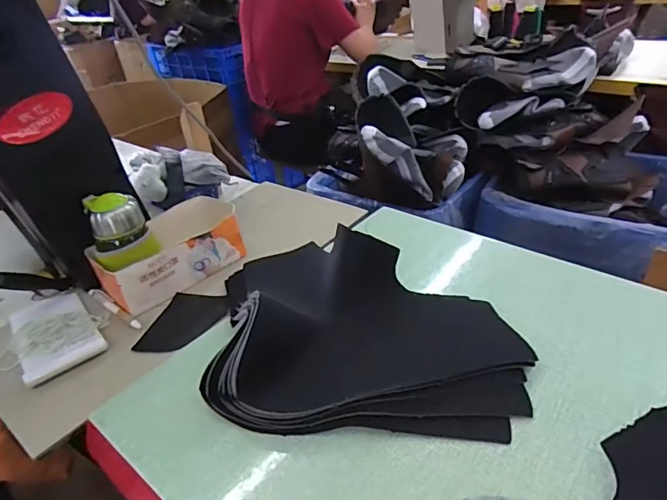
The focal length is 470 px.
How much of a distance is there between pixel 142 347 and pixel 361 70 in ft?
3.092

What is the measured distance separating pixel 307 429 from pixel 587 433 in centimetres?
24.9

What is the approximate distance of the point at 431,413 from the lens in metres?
0.433

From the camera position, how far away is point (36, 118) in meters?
0.529

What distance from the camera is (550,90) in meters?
1.095

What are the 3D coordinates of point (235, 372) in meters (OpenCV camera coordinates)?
(-0.092, 0.116, 0.443)

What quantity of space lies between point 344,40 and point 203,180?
0.930 meters

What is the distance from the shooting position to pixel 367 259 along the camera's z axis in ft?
1.691

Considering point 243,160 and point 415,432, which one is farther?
point 243,160

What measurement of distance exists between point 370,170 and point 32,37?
703mm

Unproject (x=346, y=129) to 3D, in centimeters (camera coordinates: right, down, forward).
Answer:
(3.5, -31.9, 123.5)

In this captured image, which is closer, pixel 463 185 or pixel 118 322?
pixel 118 322

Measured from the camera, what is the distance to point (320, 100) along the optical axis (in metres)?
1.590

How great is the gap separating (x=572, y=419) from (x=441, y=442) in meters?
0.123

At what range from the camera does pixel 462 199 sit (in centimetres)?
112.7

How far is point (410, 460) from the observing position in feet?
1.339

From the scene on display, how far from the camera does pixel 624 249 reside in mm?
975

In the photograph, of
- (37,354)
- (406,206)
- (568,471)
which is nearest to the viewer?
(568,471)

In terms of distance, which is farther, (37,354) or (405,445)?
(37,354)

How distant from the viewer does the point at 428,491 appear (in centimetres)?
38.6

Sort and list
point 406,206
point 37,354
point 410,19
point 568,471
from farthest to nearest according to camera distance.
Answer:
point 410,19 → point 406,206 → point 37,354 → point 568,471

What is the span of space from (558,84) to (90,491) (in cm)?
145.7

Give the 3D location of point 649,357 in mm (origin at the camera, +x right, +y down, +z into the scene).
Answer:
(321, 109, 475)
